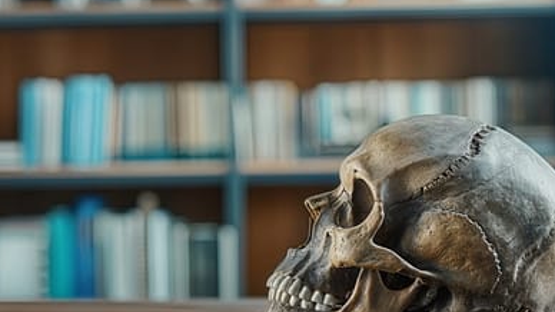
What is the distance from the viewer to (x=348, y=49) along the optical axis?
3.24m

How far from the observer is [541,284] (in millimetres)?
999

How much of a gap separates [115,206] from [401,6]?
1007 millimetres

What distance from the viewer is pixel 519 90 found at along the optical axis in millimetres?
2984

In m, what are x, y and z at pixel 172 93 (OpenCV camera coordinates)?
(-0.28, -0.16, 2.98)

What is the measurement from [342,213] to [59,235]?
1955 mm

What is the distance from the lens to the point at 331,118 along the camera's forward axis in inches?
117

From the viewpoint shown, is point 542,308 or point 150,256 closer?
point 542,308

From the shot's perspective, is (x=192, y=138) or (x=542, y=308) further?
(x=192, y=138)

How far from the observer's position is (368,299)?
1016 mm

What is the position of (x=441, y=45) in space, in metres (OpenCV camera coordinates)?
(0.47, -0.32, 3.23)

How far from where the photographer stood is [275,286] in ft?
3.60

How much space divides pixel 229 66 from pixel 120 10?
32 centimetres

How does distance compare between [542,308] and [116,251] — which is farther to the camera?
[116,251]

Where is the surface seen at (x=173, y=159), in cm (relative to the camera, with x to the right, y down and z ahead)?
(-27, 1, 298)

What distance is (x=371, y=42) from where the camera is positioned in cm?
324

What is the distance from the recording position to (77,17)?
2969mm

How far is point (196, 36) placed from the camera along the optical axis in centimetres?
324

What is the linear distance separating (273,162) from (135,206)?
52cm

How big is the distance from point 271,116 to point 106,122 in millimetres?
435

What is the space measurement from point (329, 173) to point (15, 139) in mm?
947
